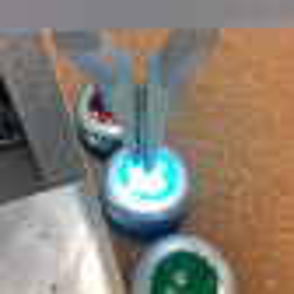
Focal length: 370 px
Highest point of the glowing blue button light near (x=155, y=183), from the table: 4.7 cm
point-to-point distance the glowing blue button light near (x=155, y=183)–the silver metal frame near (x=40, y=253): 51.2 cm
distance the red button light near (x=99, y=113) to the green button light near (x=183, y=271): 14.0 cm
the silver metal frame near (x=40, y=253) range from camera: 69.5 cm
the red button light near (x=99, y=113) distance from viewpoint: 30.1 cm
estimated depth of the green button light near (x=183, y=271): 23.2 cm
